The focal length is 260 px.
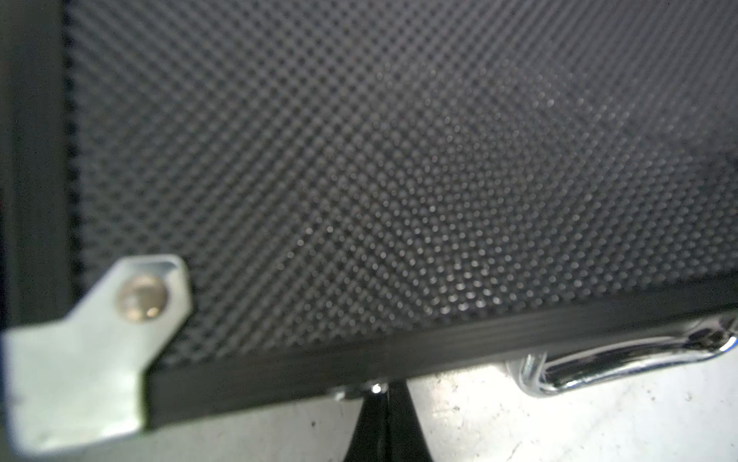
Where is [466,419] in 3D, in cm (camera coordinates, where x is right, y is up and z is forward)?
(3.4, -6.6, 9.8)

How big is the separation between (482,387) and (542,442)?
0.107 feet

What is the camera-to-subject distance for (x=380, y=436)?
0.06 meters

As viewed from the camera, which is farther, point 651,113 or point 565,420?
point 565,420

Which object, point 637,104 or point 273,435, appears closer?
point 637,104

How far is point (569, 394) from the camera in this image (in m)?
0.10

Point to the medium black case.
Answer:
(398, 180)

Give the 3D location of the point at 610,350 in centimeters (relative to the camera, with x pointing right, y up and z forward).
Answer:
(9.6, -4.5, 10.5)

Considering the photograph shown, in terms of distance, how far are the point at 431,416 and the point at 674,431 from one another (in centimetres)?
10.8

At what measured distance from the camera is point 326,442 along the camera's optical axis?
0.09m

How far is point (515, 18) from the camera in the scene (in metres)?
0.05

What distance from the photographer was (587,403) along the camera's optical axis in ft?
0.34

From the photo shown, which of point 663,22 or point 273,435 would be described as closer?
point 663,22

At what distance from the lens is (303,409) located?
0.09 meters

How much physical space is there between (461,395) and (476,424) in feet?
0.04

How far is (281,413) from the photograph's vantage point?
8.9 centimetres

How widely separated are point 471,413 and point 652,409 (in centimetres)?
8.1

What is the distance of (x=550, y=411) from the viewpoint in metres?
0.10
